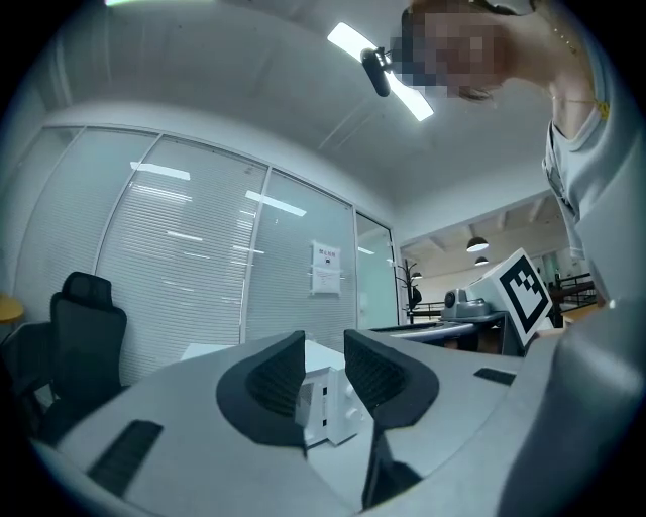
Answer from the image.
What's the camera depth reading for the surface at (340, 301)? Use m. A rough figure will do. Its depth is about 1.4 metres.
From this vantage point, how far off is the surface at (308, 154)? Use m. A rough figure will do. About 1.6 metres from the camera.
Ranking the surface at (453, 174) and the surface at (350, 394) by distance from the camera, which comes out farther? The farther one is the surface at (453, 174).
how far away is the surface at (405, 190) from the camera in this shot
Use m. A rough figure will do. 2.4 metres from the camera.
Do you think the surface at (375, 184) or the surface at (241, 138) is closer to the camera? Looks like the surface at (241, 138).
Next, the distance between the surface at (340, 301) and the surface at (350, 394). Use m. A rough figure will do. My estimate is 1.1 metres.
